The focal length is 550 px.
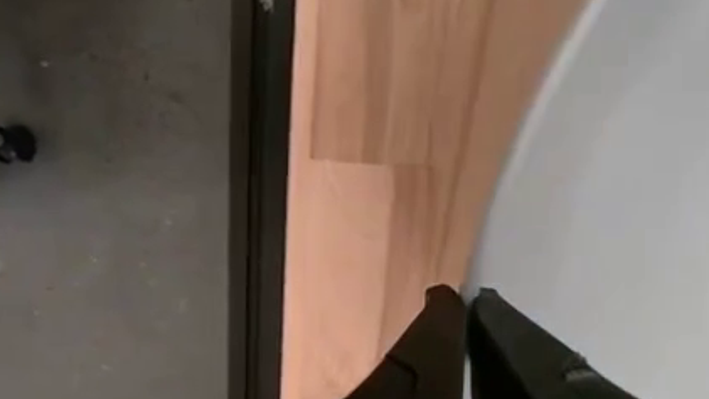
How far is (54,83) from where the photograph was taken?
36.15 inches

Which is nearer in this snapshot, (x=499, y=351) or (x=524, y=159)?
(x=499, y=351)

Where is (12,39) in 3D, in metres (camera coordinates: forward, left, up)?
(0.902, 0.524, 0.246)

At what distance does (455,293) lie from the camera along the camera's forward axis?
9.9 cm

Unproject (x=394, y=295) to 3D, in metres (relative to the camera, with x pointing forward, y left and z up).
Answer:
(0.205, -0.016, -0.036)

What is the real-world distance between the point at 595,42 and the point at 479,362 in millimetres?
70

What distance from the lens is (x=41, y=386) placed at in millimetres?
1059

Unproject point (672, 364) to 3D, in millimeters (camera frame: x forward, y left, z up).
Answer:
(149, -93, -48)

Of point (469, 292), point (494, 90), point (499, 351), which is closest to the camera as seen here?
point (499, 351)

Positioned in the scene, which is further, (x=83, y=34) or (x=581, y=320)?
(x=83, y=34)

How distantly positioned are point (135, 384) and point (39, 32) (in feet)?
2.067

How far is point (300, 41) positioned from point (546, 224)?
0.105 meters

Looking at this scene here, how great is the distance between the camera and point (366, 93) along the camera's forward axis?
186 mm

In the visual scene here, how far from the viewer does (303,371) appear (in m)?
0.214

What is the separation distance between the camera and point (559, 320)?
0.413ft

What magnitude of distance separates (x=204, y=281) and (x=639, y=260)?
940 millimetres

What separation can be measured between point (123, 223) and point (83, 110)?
0.639ft

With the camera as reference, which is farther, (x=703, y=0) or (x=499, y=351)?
(x=703, y=0)

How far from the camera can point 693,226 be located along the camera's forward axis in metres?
0.141

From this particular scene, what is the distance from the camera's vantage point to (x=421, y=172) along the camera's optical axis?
193 mm

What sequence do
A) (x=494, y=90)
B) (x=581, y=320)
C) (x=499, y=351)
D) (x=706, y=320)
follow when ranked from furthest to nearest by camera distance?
(x=494, y=90)
(x=706, y=320)
(x=581, y=320)
(x=499, y=351)

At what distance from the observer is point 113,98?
92.4 cm

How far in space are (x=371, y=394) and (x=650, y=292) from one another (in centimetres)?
11.0
